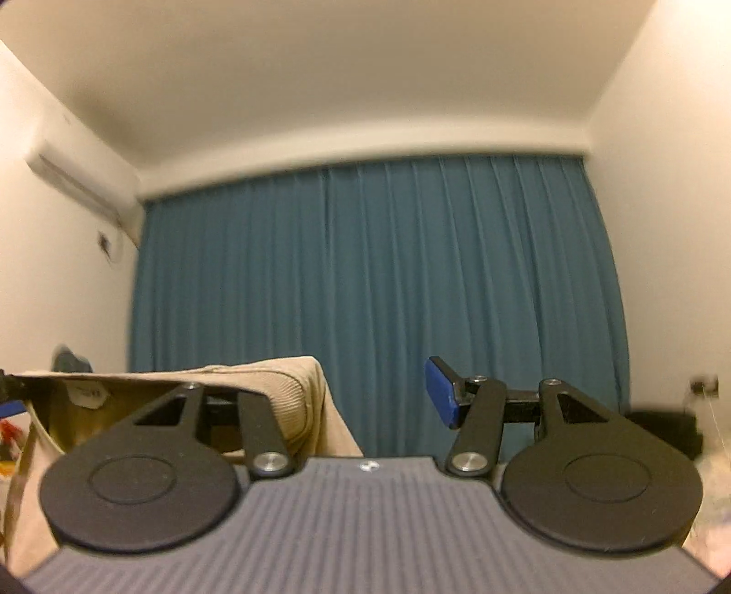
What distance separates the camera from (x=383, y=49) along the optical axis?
1.441 metres

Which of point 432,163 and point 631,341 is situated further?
point 432,163

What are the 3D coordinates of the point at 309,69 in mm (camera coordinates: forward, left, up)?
(1534, 335, 1181)

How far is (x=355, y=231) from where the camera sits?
192.3 centimetres

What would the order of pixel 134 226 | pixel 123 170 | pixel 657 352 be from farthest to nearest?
pixel 134 226
pixel 123 170
pixel 657 352

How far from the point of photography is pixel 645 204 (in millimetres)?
1366

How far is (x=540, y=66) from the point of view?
147.0 cm

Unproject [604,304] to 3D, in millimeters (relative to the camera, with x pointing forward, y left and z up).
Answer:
(1632, -1346, -91)

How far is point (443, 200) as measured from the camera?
191.1 centimetres

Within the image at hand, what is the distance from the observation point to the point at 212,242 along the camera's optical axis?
2034mm

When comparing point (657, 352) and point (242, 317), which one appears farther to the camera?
point (242, 317)

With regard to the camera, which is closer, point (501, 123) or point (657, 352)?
point (657, 352)

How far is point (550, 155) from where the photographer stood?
1.926 m

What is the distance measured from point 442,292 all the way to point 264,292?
100.7 centimetres

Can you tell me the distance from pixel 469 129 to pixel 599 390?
5.791 ft

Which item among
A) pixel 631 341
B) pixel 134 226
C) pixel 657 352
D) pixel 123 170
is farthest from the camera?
pixel 134 226

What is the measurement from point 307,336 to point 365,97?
1.414 metres

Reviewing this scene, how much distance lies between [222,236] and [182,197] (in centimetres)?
55.0

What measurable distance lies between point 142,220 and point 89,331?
100.3cm

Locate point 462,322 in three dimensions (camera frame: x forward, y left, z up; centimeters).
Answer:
(171.2, -46.8, -17.6)

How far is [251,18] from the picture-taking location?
1.139 meters

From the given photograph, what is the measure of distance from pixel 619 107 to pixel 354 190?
1761mm

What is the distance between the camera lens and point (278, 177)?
2087 mm
